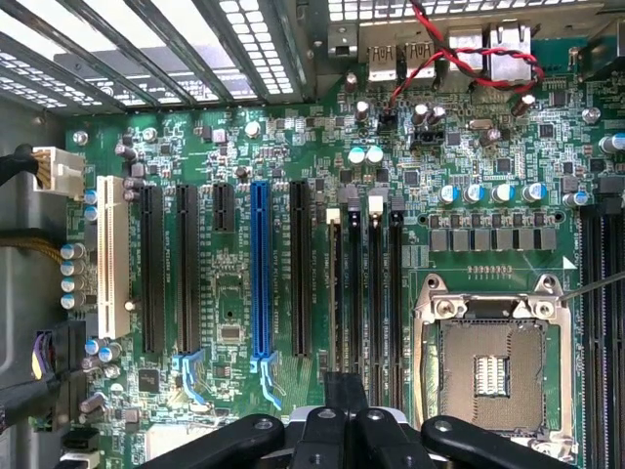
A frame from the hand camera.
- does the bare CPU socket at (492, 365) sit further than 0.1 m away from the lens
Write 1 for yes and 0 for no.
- 1
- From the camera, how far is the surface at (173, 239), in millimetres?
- 212 mm
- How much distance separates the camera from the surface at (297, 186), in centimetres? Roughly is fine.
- 20 cm
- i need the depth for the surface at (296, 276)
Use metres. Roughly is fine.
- 0.20 m
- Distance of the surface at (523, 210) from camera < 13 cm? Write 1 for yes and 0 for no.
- 0
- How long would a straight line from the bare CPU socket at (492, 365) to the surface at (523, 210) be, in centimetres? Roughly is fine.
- 8 cm
